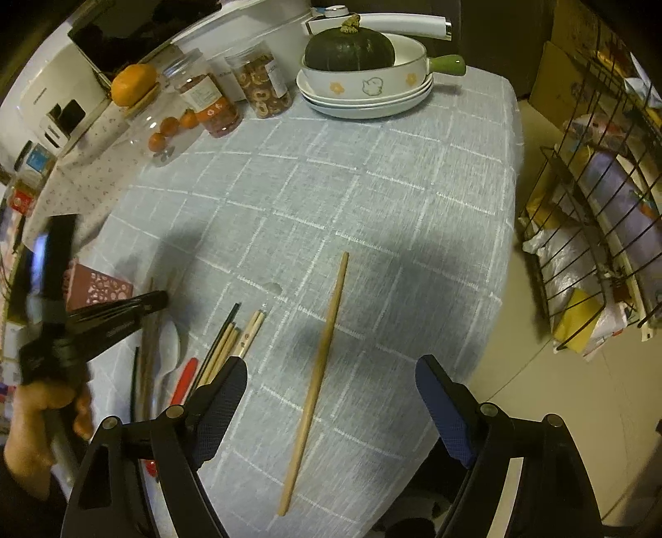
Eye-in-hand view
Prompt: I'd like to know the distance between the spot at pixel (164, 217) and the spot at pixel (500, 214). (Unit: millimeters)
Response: 398 millimeters.

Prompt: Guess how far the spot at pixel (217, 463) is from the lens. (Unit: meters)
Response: 0.185 meters.

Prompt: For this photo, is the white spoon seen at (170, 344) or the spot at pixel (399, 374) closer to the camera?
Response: The spot at pixel (399, 374).

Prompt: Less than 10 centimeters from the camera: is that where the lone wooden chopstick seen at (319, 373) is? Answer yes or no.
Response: No.

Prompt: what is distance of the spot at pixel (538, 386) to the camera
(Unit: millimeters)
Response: 346 millimeters.

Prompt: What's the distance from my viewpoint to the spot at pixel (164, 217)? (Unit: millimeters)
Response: 285 millimeters.

